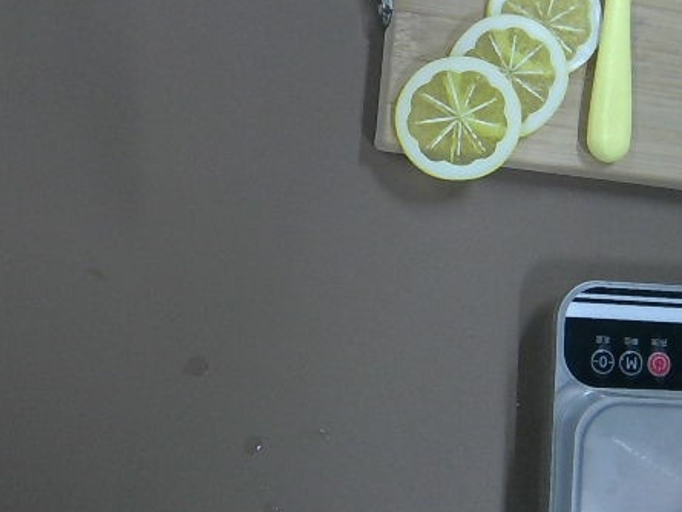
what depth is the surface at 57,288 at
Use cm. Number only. 32.3
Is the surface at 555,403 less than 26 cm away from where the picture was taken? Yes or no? no
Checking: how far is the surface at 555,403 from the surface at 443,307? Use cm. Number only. 6.8
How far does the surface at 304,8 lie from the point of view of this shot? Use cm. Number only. 34.9
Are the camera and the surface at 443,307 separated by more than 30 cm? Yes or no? yes
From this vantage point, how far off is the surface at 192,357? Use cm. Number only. 33.4
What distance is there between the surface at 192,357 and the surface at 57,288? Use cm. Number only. 7.0
